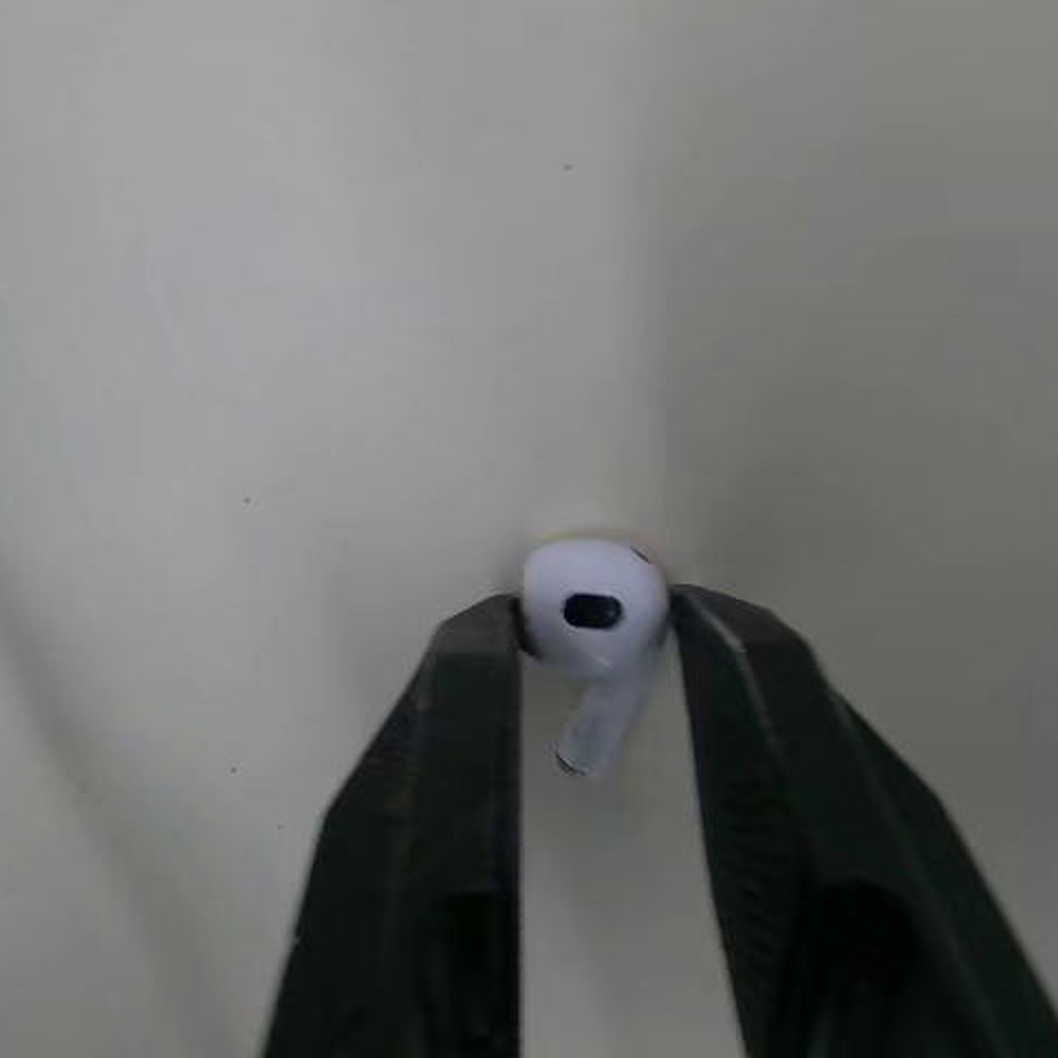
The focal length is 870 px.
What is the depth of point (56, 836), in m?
0.123
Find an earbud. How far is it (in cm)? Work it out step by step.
Position in the image: (591, 596)
Endpoints: (538, 659), (655, 659)
Size in the image = 655 - 538 = 117 px
Physical size ≈ 1.3 cm
Depth = focal length * physical size / size in the image = 870 * 1.3 / 117 = 9.7 cm
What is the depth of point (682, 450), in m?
0.096
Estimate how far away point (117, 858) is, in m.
0.122
